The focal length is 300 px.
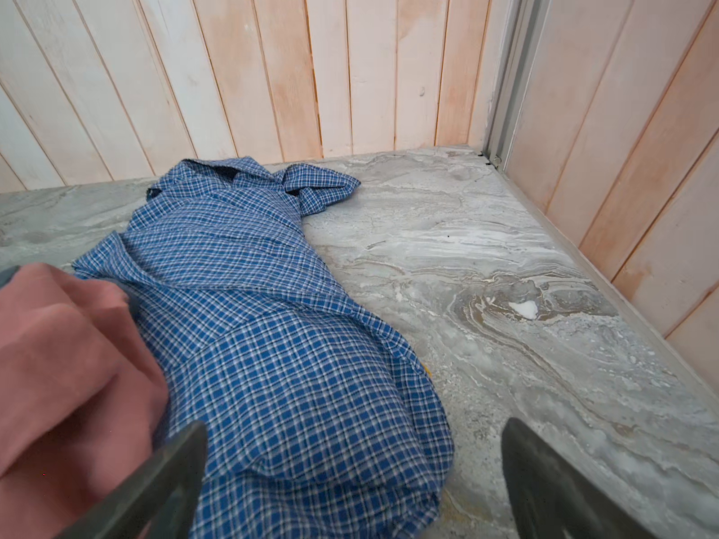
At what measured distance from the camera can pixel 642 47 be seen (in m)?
0.276

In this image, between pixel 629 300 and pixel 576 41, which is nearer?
pixel 629 300

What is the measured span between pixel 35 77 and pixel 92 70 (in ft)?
0.256

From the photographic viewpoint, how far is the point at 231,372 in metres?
0.155

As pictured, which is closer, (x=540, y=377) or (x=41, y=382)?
(x=41, y=382)

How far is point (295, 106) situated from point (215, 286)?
351mm

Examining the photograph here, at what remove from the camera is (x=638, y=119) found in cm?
28.8

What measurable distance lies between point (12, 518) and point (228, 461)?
0.224 feet

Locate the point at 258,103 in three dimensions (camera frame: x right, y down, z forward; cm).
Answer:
(-15.0, -23.1, 43.8)

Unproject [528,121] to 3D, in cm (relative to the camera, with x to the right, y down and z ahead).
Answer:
(24.1, -20.0, 43.4)

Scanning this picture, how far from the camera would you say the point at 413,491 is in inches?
5.25

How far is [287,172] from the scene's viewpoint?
35.8 centimetres

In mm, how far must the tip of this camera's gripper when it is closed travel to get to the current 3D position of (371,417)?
57

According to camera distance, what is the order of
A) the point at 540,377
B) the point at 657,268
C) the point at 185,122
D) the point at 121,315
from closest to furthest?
the point at 121,315 < the point at 540,377 < the point at 657,268 < the point at 185,122

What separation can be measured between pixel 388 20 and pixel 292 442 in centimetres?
46.8

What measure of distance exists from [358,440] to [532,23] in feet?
1.608

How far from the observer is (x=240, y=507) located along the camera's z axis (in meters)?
0.125

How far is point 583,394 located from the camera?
0.200 metres

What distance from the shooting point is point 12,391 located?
0.106 meters

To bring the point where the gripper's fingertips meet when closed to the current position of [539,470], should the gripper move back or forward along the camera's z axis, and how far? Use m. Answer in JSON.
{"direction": "back", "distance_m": 0.018}

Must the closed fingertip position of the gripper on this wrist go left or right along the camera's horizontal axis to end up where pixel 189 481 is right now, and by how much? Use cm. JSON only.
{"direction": "left", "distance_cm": 3.8}

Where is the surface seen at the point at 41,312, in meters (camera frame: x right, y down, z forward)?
(-0.137, 0.017, 0.126)

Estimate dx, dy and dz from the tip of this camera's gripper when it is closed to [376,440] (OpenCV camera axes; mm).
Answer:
(11, 26, 46)

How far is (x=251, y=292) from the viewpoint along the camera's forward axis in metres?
0.192

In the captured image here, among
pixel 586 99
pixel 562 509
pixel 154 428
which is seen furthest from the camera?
pixel 586 99

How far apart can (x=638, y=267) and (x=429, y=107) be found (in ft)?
1.079
